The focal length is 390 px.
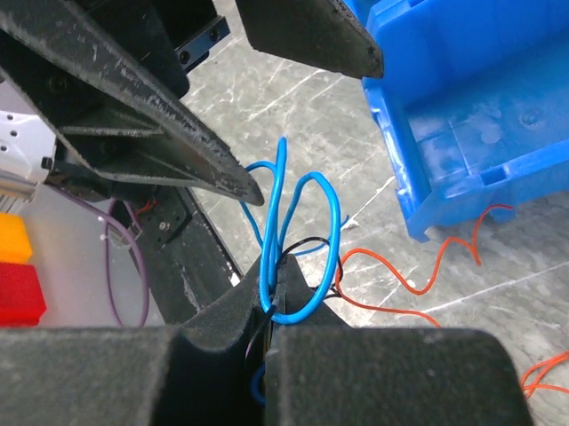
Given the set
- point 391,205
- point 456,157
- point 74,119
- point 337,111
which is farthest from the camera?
point 337,111

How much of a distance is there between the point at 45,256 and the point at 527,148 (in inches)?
28.48

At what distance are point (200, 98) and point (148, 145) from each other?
42.2 centimetres

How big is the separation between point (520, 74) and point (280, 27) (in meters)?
0.27

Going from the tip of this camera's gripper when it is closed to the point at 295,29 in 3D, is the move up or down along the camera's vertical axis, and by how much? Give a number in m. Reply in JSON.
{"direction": "up", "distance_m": 0.091}

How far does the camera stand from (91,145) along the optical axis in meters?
0.15

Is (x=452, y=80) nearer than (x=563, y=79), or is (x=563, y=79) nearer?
(x=563, y=79)

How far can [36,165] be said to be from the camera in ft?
1.33

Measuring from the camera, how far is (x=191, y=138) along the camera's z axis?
12.7 cm

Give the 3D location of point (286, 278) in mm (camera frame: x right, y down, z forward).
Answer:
(1, 19, 111)

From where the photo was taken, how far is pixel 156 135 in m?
0.14

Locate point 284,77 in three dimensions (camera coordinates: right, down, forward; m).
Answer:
(0.001, -0.165, 0.469)

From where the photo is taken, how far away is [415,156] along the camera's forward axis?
34.0cm

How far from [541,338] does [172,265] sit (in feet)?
1.31

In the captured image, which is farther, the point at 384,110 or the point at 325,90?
the point at 325,90

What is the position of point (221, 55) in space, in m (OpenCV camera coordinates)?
(-0.088, -0.223, 0.544)

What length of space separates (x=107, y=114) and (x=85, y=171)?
33.6 centimetres

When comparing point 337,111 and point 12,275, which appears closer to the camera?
point 337,111

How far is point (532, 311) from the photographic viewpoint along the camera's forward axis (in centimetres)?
28.3

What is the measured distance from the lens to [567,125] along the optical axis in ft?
0.96

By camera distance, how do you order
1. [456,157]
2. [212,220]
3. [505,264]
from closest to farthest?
[505,264] < [456,157] < [212,220]

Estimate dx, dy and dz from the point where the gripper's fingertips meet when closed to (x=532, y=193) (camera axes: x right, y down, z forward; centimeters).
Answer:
(18.3, -3.2, 12.4)

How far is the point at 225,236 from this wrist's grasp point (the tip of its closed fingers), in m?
0.32

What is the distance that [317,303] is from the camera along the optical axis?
0.09m

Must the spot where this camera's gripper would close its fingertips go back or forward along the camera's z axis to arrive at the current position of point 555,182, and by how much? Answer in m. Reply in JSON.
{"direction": "forward", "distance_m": 0.108}

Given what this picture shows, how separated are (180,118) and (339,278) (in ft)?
0.91

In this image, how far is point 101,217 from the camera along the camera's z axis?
0.59 m
